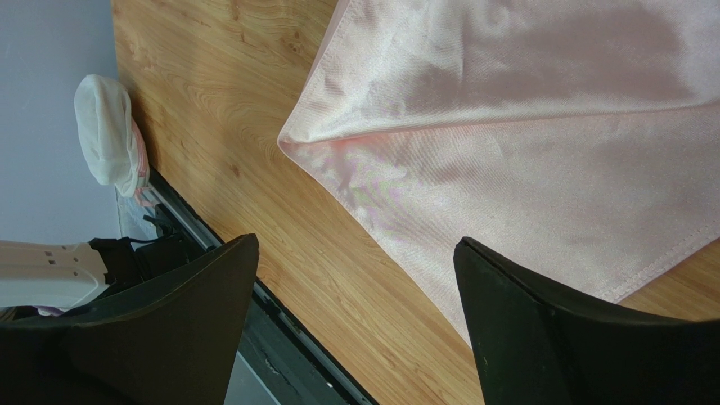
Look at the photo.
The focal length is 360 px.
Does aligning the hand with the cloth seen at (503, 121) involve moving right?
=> yes
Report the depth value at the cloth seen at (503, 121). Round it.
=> 8 inches
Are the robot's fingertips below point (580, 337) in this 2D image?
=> no
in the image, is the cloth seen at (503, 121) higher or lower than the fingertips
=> higher
